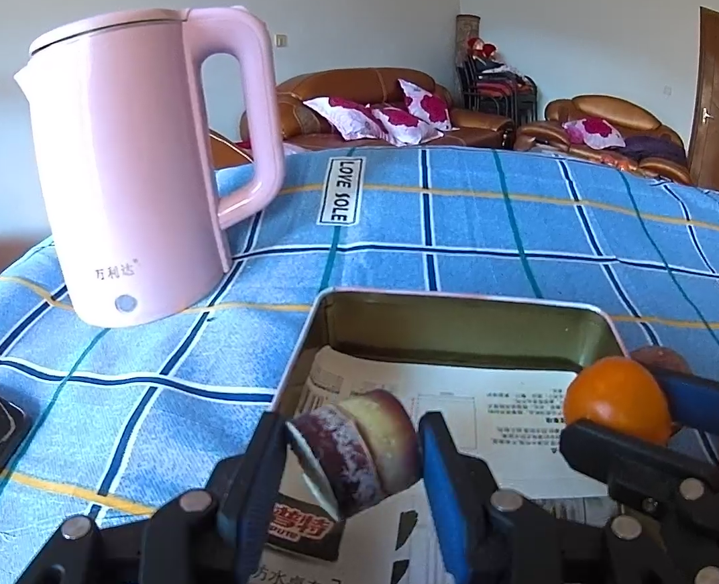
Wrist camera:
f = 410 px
- Depth estimate for the surface at (x=159, y=60), please. I need it in inches. Reply in plain English.
- Roughly 8.1 inches from the viewpoint.
- Depth to the surface at (x=303, y=337), please. I need it in inches. Reply in plain English.
- The depth is 6.8 inches.
- In terms of depth, which comes first from the camera: the surface at (x=183, y=114) or the surface at (x=323, y=56)? Reply in plain English.
- The surface at (x=183, y=114) is nearer the lens.
